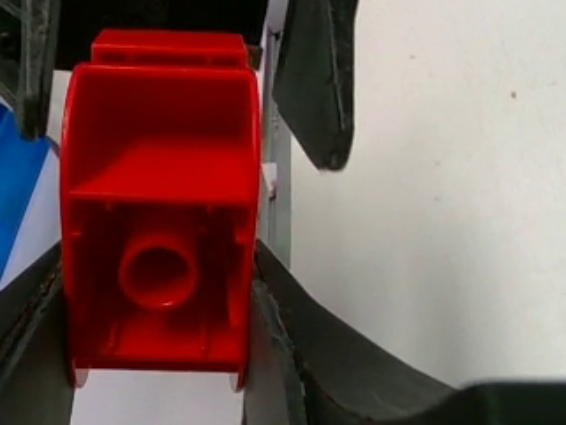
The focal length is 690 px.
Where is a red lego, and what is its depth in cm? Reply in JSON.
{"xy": [161, 141], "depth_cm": 12.0}
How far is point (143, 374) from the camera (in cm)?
62.3
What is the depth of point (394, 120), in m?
0.62
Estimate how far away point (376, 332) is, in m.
0.50
